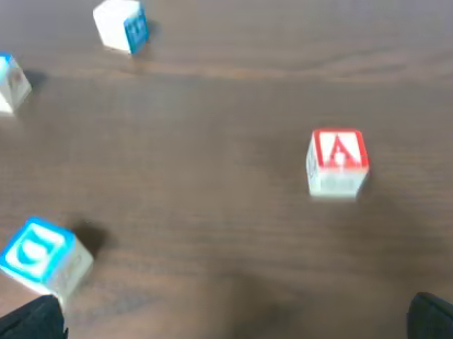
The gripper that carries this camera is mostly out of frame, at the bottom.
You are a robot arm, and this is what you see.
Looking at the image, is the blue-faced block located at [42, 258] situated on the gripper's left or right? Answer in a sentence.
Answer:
Aligning the TCP with the blue-faced block located at [42, 258] requires a shift to the left.
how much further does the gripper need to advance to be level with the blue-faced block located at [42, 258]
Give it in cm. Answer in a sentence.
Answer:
In the gripper's forward direction, the gap from the tips to the blue-faced block located at [42, 258] measures 7.4 centimetres.
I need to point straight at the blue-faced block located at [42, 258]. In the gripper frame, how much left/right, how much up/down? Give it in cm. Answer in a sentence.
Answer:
In the gripper's frame, pointing the fingers straight at the blue-faced block located at [42, 258] calls for a shift of 9.4 centimetres to the left and 3.2 centimetres down.
